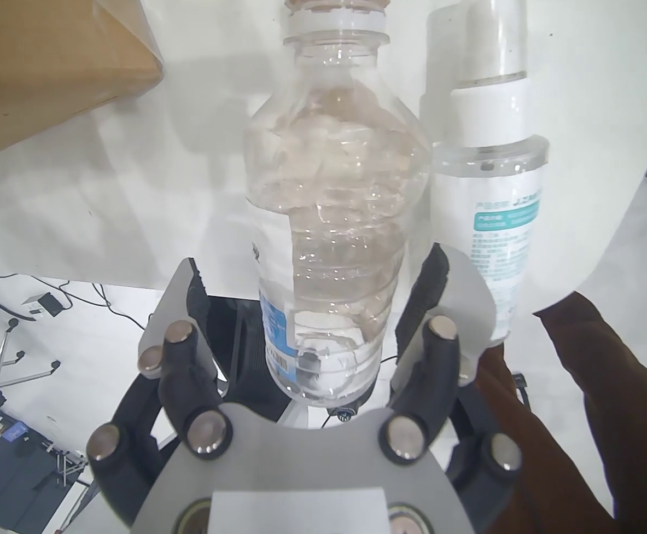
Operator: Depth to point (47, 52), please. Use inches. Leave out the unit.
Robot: 2.5
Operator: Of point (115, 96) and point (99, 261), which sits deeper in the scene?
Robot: point (99, 261)
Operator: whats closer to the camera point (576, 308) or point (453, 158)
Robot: point (453, 158)
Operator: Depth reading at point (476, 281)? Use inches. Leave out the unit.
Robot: 3.5
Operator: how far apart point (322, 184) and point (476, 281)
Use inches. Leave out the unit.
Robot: 2.4
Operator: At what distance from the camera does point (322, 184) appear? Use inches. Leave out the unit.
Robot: 3.0
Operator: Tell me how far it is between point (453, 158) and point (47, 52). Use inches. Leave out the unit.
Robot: 5.3
